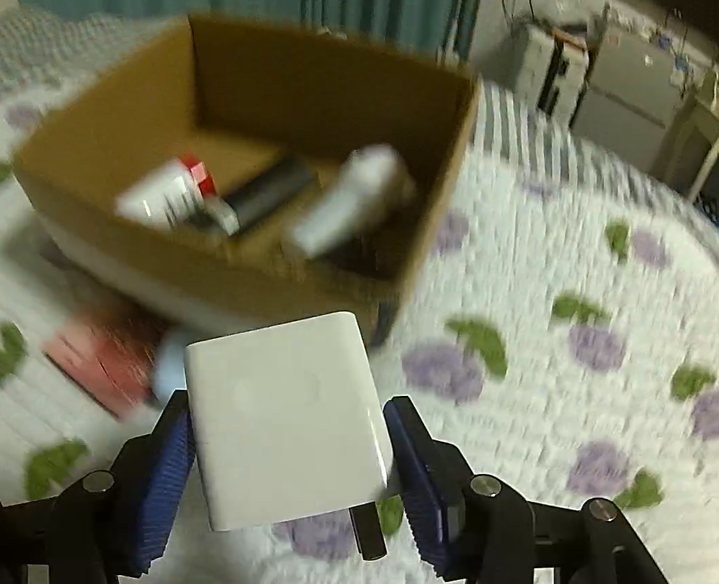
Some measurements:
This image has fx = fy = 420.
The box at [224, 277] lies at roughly 0.159 m from the camera.
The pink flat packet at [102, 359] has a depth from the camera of 0.207 m.
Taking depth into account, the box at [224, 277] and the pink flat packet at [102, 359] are 0.113 m apart.
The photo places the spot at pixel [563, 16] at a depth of 1.254 m.
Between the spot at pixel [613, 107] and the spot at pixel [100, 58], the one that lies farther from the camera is the spot at pixel [613, 107].
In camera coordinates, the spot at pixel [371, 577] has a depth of 0.162 m.
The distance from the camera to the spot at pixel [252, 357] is 0.105 m.
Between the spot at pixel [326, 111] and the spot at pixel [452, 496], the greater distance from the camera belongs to the spot at pixel [326, 111].
